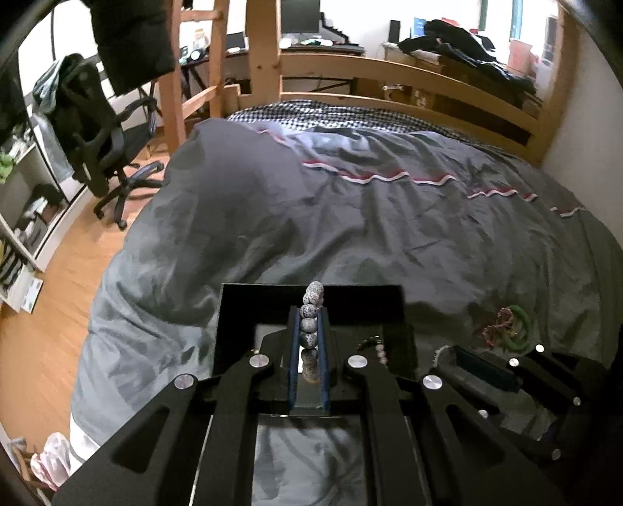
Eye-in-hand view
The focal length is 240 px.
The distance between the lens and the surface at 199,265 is 0.221 m.
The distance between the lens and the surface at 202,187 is 0.211 m.
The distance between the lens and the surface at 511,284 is 0.278 m.
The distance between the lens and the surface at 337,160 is 0.422 m.
